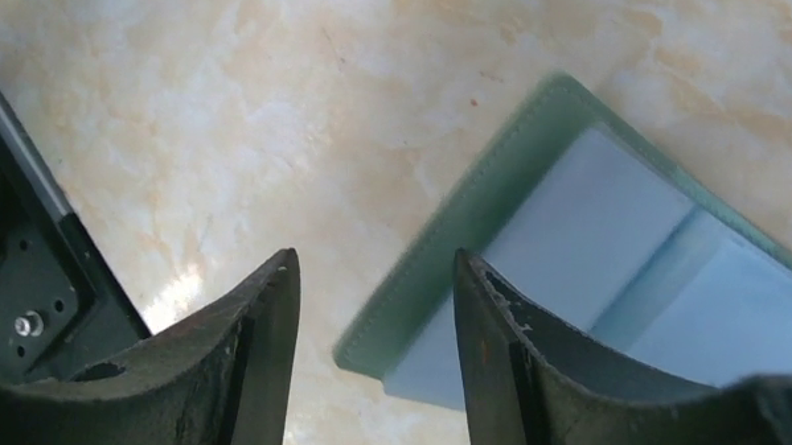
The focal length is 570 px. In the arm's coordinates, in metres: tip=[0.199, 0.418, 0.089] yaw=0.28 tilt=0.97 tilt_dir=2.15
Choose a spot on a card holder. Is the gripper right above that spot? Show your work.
Card holder: pixel (624, 244)
Going straight down, the gripper lands at: (393, 257)
Offset right in the picture ≈ 0.060 m
Offset up in the picture ≈ 0.003 m
Picture right, in the arm's axes = (cos(yaw), sin(yaw)) = (cos(0.28), sin(0.28)) = (0.961, 0.276)
Picture up, in the arm's axes = (-sin(yaw), cos(yaw)) = (-0.276, 0.961)
Move = offset right · picture right + offset up · picture up = 0.060 · (0.961, 0.276) + 0.003 · (-0.276, 0.961) = (0.057, 0.019) m
Target = tip + move = (0.199, 0.418) + (0.057, 0.019) = (0.256, 0.437) m
Length of the move = √(0.057² + 0.019²) = 0.060 m
Lined up (within 0.02 m)? 0.060 ≥ 0.02, so no
